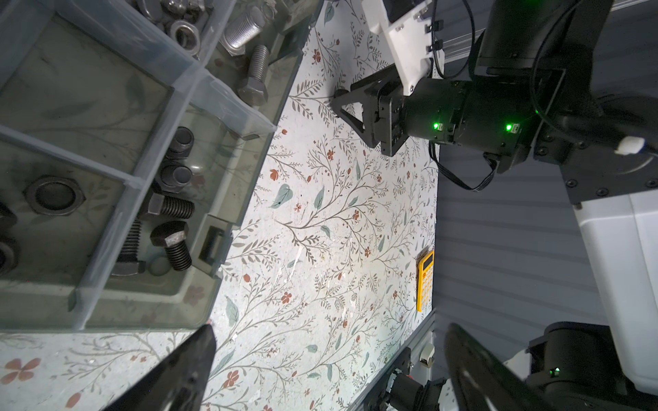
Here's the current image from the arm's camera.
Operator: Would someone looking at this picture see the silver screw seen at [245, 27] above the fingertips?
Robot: Yes.
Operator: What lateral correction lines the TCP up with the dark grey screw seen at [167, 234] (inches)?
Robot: Probably 4 in to the left.
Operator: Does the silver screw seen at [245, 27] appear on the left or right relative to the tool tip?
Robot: The answer is left.
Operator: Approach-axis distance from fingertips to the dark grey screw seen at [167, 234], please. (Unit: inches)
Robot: Still 3 in.
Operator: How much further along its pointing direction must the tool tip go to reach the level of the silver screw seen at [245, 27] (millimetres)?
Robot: 154 mm ahead.
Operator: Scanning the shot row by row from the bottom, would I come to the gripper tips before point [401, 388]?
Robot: No.
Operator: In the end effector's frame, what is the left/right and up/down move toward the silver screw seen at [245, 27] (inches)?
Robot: The gripper should go 2 in to the left and 5 in up.
